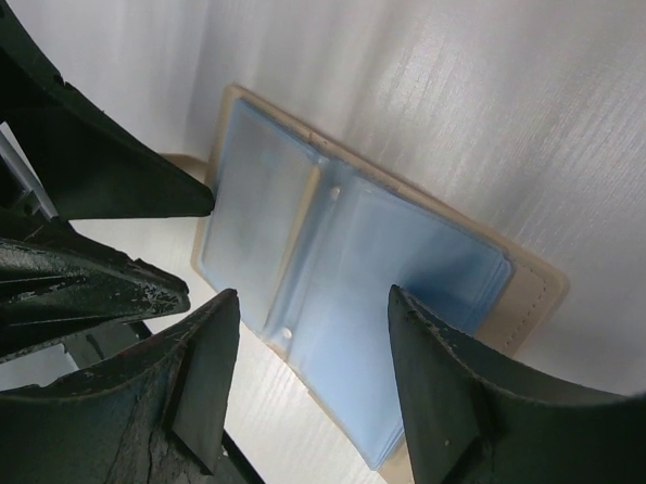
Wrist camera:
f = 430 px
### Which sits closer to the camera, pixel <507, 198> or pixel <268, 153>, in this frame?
Pixel <507, 198>.

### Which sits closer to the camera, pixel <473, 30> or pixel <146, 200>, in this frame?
Pixel <473, 30>.

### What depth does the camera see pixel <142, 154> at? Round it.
Approximately 19 cm.

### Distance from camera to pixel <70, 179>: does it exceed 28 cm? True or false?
False.

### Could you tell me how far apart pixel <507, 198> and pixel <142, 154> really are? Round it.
Approximately 15 cm.

